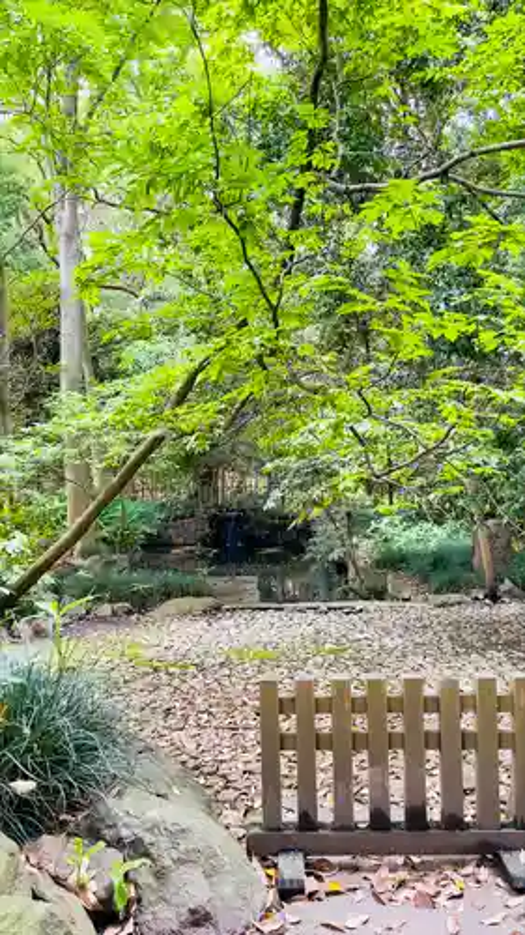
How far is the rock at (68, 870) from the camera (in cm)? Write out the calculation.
Edges: (26, 857), (123, 857)
Physical span: about 28.3 cm
Apparent span = 123 - 26 = 97 px
Focal length: about 680 px
Distance from the camera = focal length * physical span / apparent span = 680 * 28.3 / 97 = 198.4 cm
